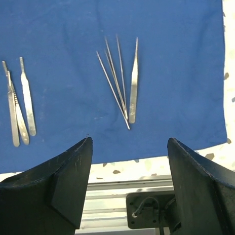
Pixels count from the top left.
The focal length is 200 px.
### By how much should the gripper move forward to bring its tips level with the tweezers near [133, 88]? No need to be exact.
The tweezers near [133, 88]: 16 cm.

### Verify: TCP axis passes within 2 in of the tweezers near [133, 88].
no

